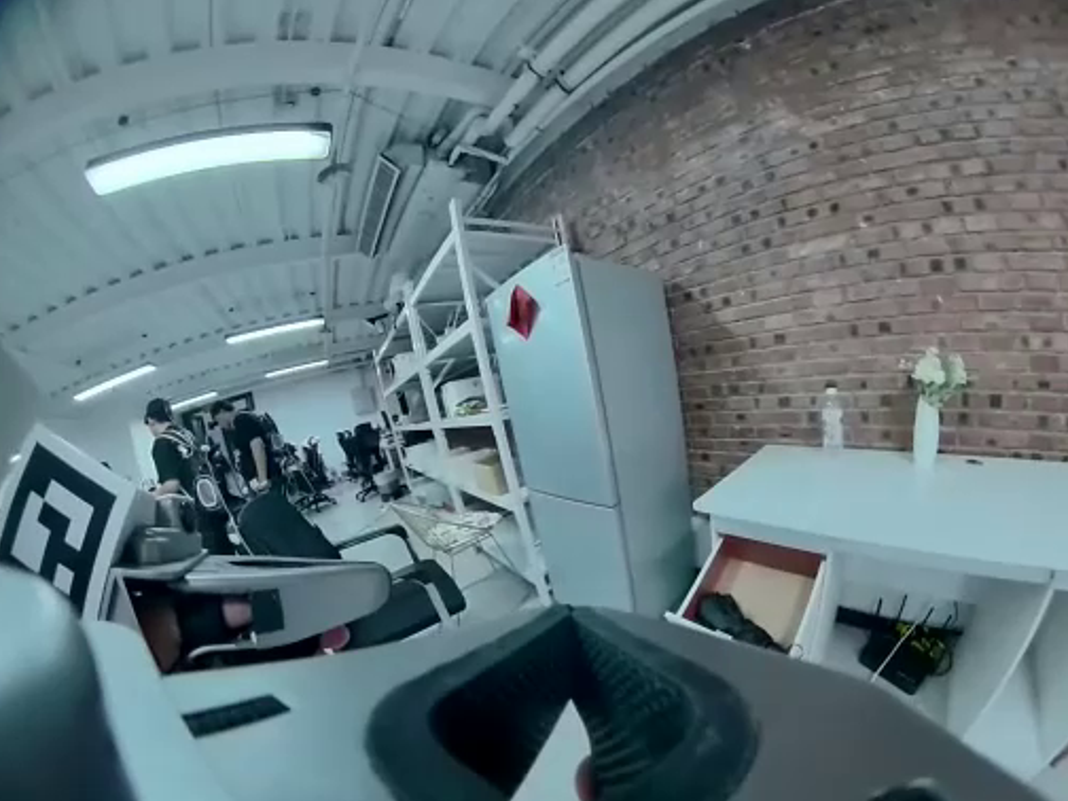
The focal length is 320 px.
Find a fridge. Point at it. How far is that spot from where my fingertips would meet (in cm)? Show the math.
Where the fingertips would meet: at (555, 594), depth ≈ 10.7 cm
Fridge: at (585, 371), depth ≈ 93.5 cm
Forward = object depth - fingertip depth = 93.5 - 10.7 = 82.8 cm
Right of the fingertips ≈ 4.0 cm
Down from the fingertips ≈ -26.7 cm
Distance = √(forward² + right² + down²) = √(82.8² + 4.0² + (-26.7)²) = 87.1 cm
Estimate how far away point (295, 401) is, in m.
4.235
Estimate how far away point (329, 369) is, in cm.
456.1
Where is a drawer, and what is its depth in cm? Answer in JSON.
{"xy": [778, 588], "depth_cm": 71.4}
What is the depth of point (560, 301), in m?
0.922
